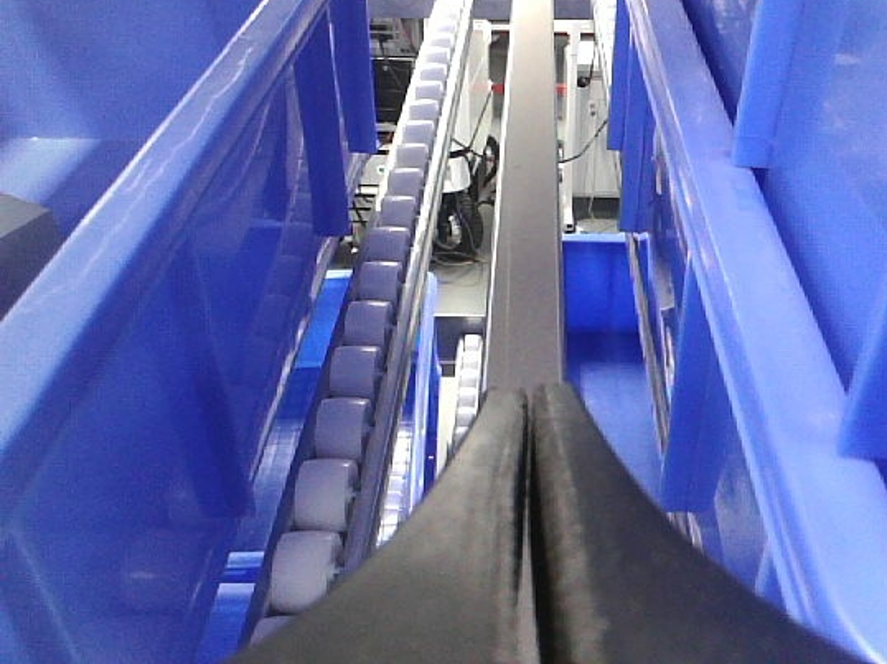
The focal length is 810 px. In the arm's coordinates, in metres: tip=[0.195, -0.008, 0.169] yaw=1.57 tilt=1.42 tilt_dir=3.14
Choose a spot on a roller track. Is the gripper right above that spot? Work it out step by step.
Roller track: at (381, 320)
Where the gripper would land: (524, 530)
Gap right in the image ≈ -0.071 m
Gap up in the image ≈ 0.271 m
Image right, in the arm's axes = (cos(yaw), sin(yaw)) = (cos(1.57), sin(1.57)) = (0.001, 1.000)
Image up, in the arm's axes = (-sin(yaw), cos(yaw)) = (-1.000, 0.001)
Move = gap right · image right + gap up · image up = -0.071 · (0.001, 1.000) + 0.271 · (-1.000, 0.001) = (-0.271, -0.071) m
Target = tip + move = (0.195, -0.008) + (-0.271, -0.071) = (-0.076, -0.079) m
Length of the move = √((-0.271)² + (-0.071)²) = 0.280 m
Lined up (within 0.02 m)? 0.280 ≥ 0.02, so no
